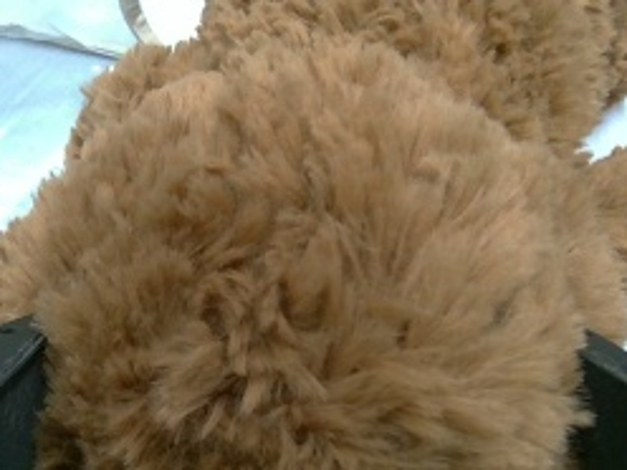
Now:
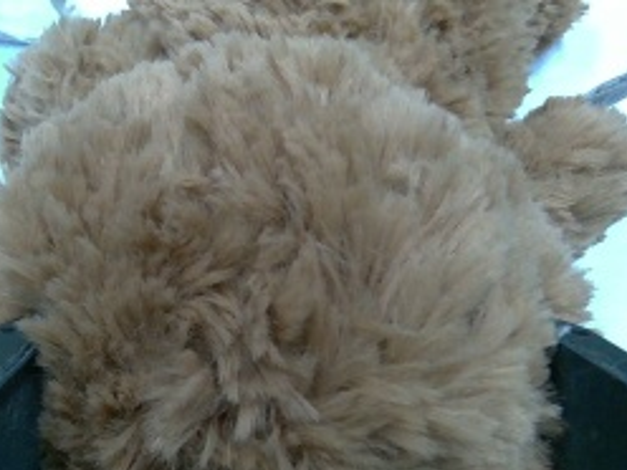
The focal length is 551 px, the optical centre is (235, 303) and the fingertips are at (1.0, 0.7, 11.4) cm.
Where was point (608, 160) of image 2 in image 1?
out of view
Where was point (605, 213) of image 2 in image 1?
out of view
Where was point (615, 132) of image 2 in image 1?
out of view
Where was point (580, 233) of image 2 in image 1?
out of view
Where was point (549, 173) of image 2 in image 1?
[625, 211]
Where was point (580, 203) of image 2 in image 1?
out of view
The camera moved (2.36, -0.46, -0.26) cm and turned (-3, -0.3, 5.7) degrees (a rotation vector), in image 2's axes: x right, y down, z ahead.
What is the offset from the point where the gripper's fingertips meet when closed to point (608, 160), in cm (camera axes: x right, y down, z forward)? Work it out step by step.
Same point in image 1: out of view, so can't triangulate
Depth ~ 14.7 cm
Right of the camera ~ 10.1 cm
Down from the camera ~ -3.9 cm
From the fingertips = (right, down, depth) - fingertips = (10.1, -3.9, 14.7) - (1.0, 0.7, 11.4) = (9.1, -4.6, 3.3) cm
Is that point where the fingertips would close? no
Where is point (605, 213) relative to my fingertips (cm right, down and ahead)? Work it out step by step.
Same point in image 1: out of view, so can't triangulate
Depth ~ 14.6 cm
Right of the camera = (x - centre x) * depth / focal length = (605 - 235) * 14.6 / 551 = 9.8 cm
Down from the camera = (y - centre y) * depth / focal length = (213 - 303) * 14.6 / 551 = -2.4 cm
From the fingertips = (right, down, depth) - fingertips = (9.8, -2.4, 14.6) - (1.0, 0.7, 11.4) = (8.8, -3.1, 3.2) cm
Is that point where the fingertips would close? no
